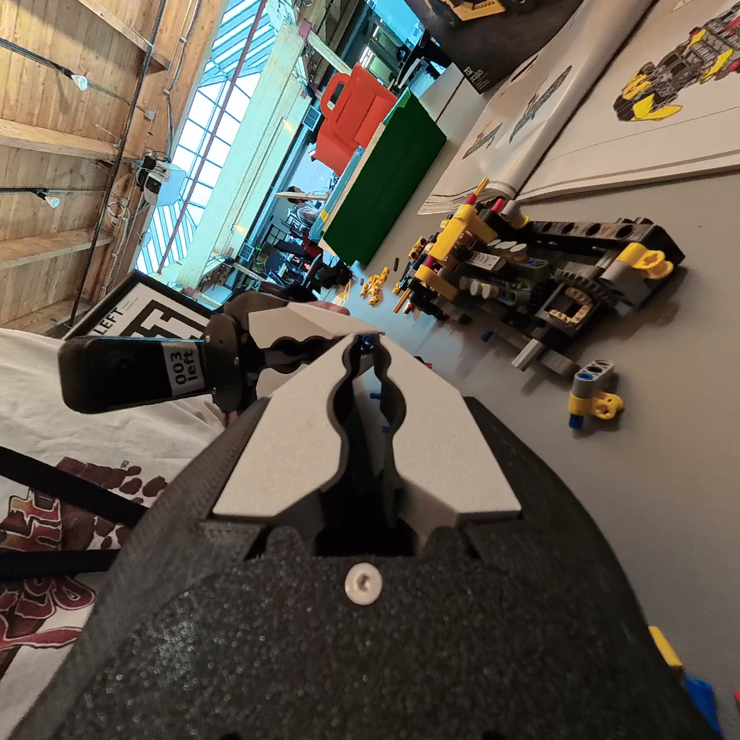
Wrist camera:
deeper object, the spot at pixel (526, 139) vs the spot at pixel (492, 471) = spot at pixel (526, 139)
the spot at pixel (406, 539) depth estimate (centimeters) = 18.4
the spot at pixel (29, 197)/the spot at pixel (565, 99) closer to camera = spot at pixel (565, 99)
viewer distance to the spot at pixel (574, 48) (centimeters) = 24.5
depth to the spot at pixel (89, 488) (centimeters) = 23.1
